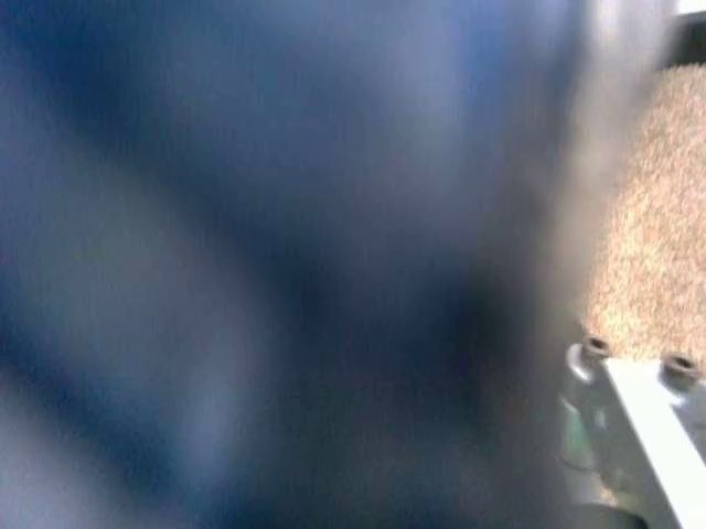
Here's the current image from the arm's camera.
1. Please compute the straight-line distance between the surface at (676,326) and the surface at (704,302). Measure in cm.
Approximately 3.2 centimeters
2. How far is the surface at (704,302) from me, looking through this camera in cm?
Approximately 32.1 centimeters
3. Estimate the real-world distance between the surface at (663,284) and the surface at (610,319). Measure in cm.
Approximately 5.7 centimeters
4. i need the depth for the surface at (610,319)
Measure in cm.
Approximately 33.2 centimeters
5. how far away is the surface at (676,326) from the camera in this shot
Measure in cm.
Approximately 31.7 centimeters
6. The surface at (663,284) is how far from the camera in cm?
Approximately 33.4 centimeters
